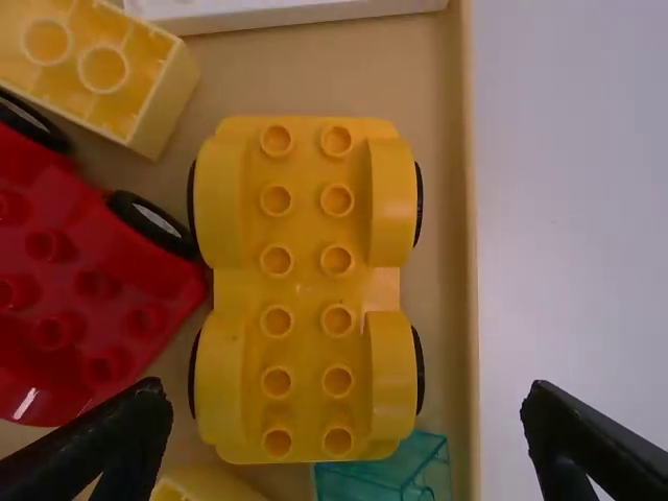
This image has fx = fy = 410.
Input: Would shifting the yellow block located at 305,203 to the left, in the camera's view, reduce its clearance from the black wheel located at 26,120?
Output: Yes
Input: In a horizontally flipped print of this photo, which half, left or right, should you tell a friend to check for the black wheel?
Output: Right
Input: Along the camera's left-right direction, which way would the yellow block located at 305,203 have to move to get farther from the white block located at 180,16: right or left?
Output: Right
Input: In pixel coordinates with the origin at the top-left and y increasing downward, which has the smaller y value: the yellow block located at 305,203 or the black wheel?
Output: The black wheel
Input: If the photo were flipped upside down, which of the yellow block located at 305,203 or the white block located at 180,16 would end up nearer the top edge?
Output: The yellow block
